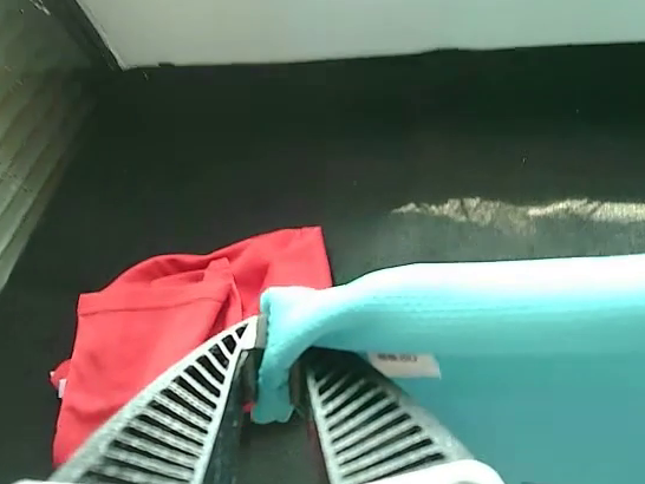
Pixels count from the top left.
Of the point at (313, 87) and the point at (101, 92), the one nearer the lens is the point at (313, 87).
Looking through the camera, the point at (619, 82) is about 0.523m away.
Looking through the camera, the point at (156, 64) is about 0.744m away.
Between the point at (206, 167) and the point at (95, 59), the one more in the foreground is the point at (206, 167).
In the real scene, the point at (313, 87) and the point at (619, 82) are separated by 0.312m, point to point.
